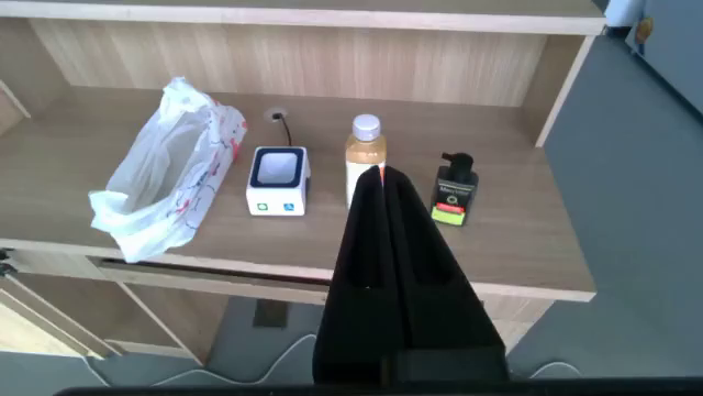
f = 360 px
Query: So how far away from us is the spot at column 87, row 198 in this picture? Measure in inches. Tell me briefly.
Result: Estimated at 22.6 inches.
Query: The spot at column 101, row 239 is how far from the camera? Measure in inches. Tell me briefly.
Result: 20.6 inches or so.
Query: Find the distance between the spot at column 302, row 164 and the camera. Measure in inches. Tell me briefly.
Result: Roughly 22.3 inches from the viewpoint.
Query: Calculate the distance from the spot at column 101, row 239 to the spot at column 87, row 198. Measure in inches. Tell me briefly.
Result: About 3.8 inches.
